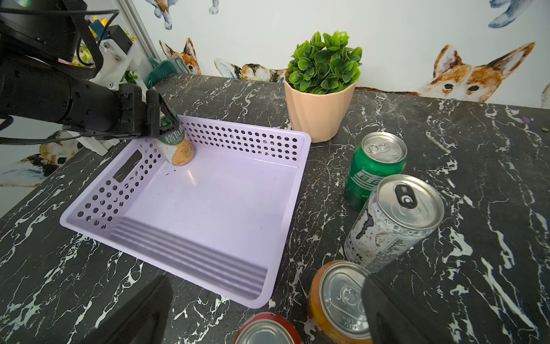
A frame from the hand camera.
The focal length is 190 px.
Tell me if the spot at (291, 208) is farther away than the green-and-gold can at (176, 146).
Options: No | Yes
No
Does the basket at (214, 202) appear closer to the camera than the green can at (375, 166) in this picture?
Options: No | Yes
No
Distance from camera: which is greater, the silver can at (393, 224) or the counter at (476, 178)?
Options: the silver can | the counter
the counter
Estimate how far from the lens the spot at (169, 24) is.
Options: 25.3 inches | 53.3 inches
25.3 inches
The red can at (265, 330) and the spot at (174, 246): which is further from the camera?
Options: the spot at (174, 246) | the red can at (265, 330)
the spot at (174, 246)
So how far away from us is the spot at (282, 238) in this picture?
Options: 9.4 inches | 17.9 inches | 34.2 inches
9.4 inches
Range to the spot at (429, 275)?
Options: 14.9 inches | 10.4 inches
10.4 inches
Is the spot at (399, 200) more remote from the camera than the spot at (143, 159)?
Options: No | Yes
No
